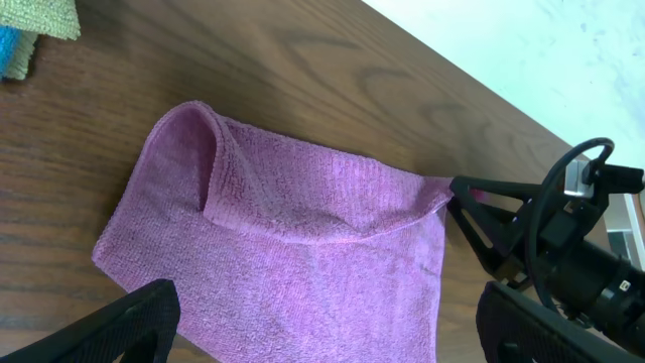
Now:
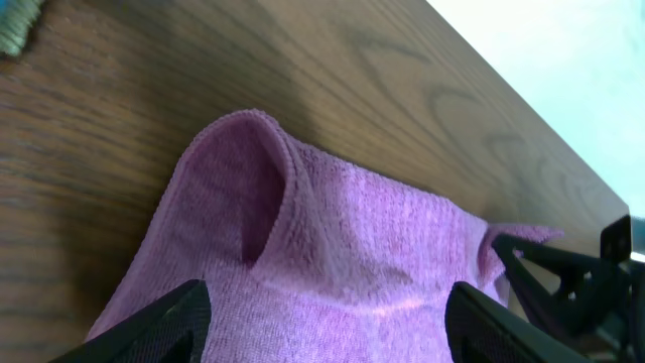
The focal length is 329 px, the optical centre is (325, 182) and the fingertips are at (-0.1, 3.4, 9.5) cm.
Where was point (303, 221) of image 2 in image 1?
[231, 171]
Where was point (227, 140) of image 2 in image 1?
[180, 125]
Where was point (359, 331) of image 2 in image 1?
[298, 259]
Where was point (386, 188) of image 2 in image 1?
[315, 152]
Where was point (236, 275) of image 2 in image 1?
[194, 218]
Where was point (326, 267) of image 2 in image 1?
[254, 205]
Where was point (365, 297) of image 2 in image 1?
[293, 229]
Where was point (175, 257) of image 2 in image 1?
[147, 205]
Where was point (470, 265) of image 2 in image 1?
[402, 211]
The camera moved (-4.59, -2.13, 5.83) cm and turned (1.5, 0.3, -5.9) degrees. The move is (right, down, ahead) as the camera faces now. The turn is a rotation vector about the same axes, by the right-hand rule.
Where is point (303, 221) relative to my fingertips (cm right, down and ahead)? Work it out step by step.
Match in image 1: (231, 171)
Lens distortion: small
With the camera's turn undone = (231, 171) rotated by (-1.5, -0.3, 5.9) degrees = (230, 170)
Parallax in x = 230 − 303 = -73 px
Pixels from centre = 230 − 325 = -95 px
Depth = (focal length × move right − pixels from centre × move ahead) / parallax = (329 × (-4.59) − (-95) × 5.83) / (-73) = (-1510.11 − (-553.85)) / (-73) = -956.26 / (-73) = 13.1 cm
Right of the camera = (x − centre x) × depth / focal length = (303 − 325) × 13.1 / 329 = -0.9 cm
Down from the camera = (y − centre y) × depth / focal length = (221 − 182) × 13.1 / 329 = 1.6 cm
Offset = (right, down, depth) − fingertips = (-0.9, 1.6, 13.1) − (-0.1, 3.4, 9.5) = (-0.8, -1.8, 3.6) cm
Would closing now pinch that exact spot? no
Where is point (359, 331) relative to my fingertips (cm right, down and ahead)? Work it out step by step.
Match in image 1: (298, 259)
Lens distortion: small
With the camera's turn undone = (298, 259) rotated by (-1.5, -0.3, 5.9) degrees = (288, 265)
Parallax in x = 288 − 359 = -71 px
Pixels from centre = 288 − 325 = -37 px
Depth = (focal length × move right − pixels from centre × move ahead) / parallax = (329 × (-4.59) − (-37) × 5.83) / (-71) = (-1510.11 − (-215.71)) / (-71) = -1294.4 / (-71) = 18.2 cm
Right of the camera = (x − centre x) × depth / focal length = (359 − 325) × 18.2 / 329 = 1.9 cm
Down from the camera = (y − centre y) × depth / focal length = (331 − 182) × 18.2 / 329 = 8.2 cm
Offset = (right, down, depth) − fingertips = (1.9, 8.2, 18.2) − (-0.1, 3.4, 9.5) = (2.0, 4.8, 8.7) cm
Would closing now pinch that exact spot? no
